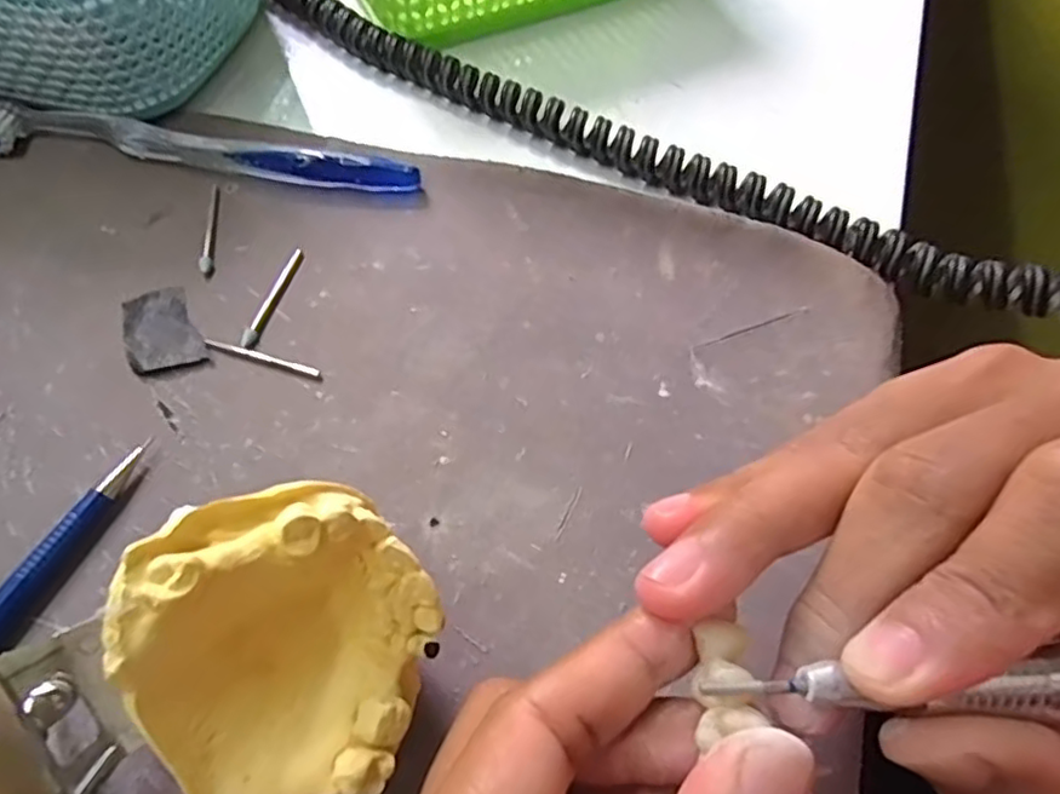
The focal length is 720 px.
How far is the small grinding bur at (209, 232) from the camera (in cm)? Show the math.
Edges: (214, 184), (206, 279)
True size: about 3.3 cm
Size in the image = sqrt((214 - 206)^2 + (279 - 184)^2) = 95 px
Distance = focal length * true size / size in the image = 720 * 3.3 / 95 = 25.0 cm
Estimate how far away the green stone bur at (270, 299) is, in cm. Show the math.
Edges: (299, 248), (246, 349)
True size: about 3.7 cm
Size in the image = sqrt((299 - 246)^2 + (349 - 248)^2) = 114 px
Distance = focal length * true size / size in the image = 720 * 3.7 / 114 = 23.4 cm
